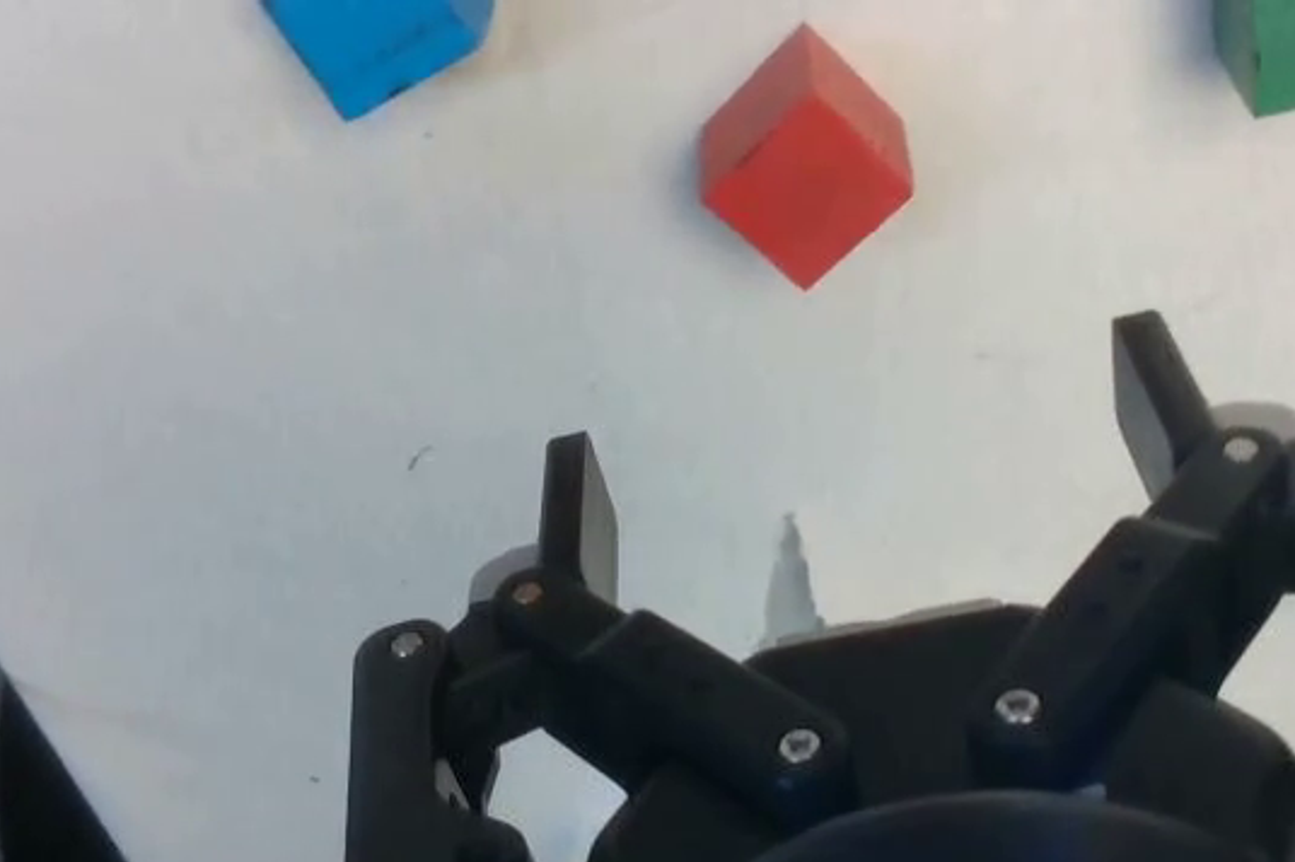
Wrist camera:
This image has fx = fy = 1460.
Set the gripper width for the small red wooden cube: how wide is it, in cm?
6.6 cm
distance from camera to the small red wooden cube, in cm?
45.2 cm
